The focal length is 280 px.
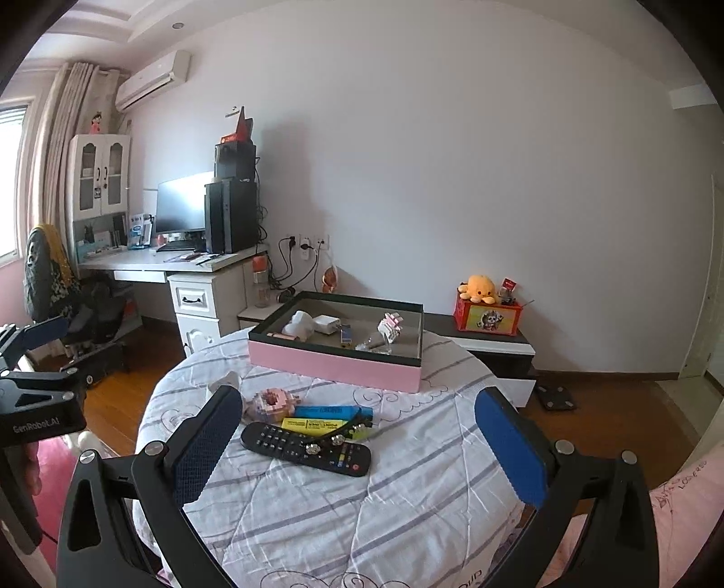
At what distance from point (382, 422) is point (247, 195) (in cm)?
134.7

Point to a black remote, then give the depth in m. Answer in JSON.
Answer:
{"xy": [306, 449], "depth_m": 0.269}

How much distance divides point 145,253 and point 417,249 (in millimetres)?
1719

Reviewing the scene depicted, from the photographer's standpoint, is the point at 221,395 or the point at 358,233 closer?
the point at 221,395

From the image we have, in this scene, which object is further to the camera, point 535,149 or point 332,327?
point 535,149

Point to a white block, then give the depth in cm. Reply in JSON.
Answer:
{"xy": [327, 324], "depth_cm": 53.9}

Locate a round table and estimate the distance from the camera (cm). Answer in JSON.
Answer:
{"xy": [407, 489], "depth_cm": 23.7}

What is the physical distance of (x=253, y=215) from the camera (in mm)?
1379

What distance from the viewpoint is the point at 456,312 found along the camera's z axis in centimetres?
141.7

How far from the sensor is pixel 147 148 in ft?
4.761

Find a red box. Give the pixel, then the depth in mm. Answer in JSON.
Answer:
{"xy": [487, 308], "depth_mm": 1239}

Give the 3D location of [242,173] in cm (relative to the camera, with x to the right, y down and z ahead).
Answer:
(-57.7, -69.8, 121.8)

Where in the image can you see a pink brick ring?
(272, 404)

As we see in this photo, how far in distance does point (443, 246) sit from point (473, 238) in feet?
0.572

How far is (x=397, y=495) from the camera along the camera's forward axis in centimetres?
23.0

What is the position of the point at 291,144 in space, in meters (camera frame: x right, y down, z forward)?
(-0.357, -0.919, 1.326)

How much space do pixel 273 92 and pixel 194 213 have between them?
0.869m

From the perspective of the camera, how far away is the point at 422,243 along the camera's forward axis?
139.5 cm

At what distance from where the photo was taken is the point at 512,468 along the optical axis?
7.0 centimetres

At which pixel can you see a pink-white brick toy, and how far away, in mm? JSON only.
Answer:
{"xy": [390, 327], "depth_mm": 514}

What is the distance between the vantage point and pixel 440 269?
4.669 ft

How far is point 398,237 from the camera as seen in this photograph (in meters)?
1.408
